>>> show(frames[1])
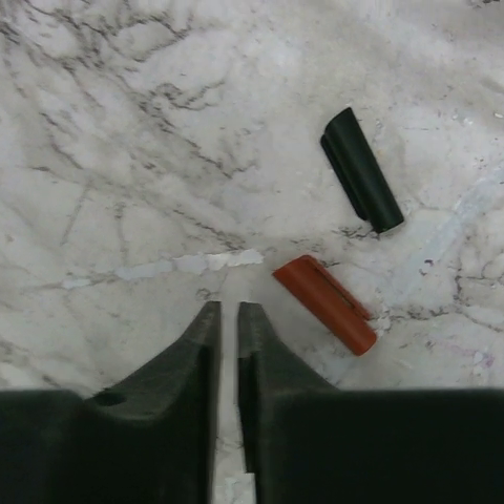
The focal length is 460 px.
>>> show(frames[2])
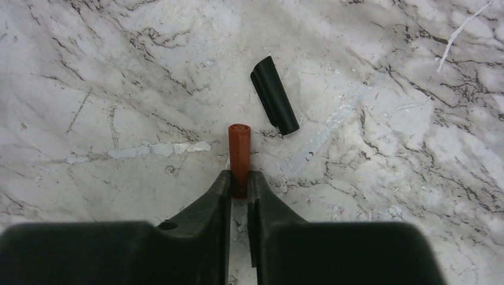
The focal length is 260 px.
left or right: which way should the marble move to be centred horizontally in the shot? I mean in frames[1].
right
